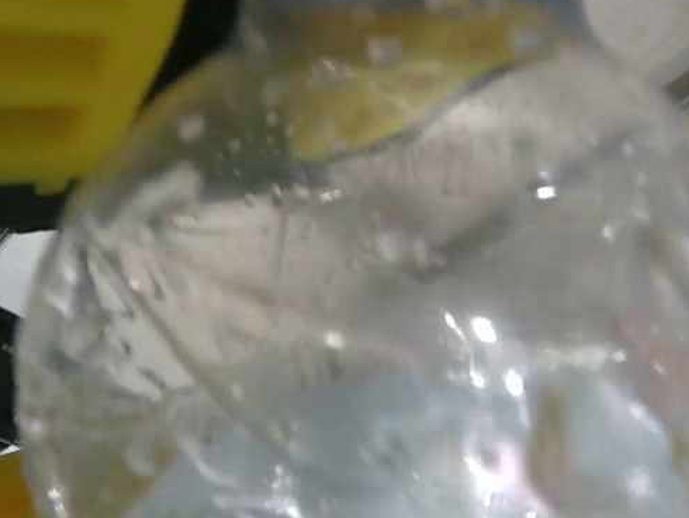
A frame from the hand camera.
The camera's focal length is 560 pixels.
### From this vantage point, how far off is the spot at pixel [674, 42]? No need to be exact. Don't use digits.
sixty-nine centimetres

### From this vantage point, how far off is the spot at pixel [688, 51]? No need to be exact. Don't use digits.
seventy centimetres

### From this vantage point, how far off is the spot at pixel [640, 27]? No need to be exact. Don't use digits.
sixty-six centimetres

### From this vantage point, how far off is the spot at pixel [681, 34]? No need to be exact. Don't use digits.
sixty-eight centimetres

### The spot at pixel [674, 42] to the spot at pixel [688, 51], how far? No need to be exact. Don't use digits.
three centimetres

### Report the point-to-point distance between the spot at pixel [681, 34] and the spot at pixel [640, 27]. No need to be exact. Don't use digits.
seven centimetres

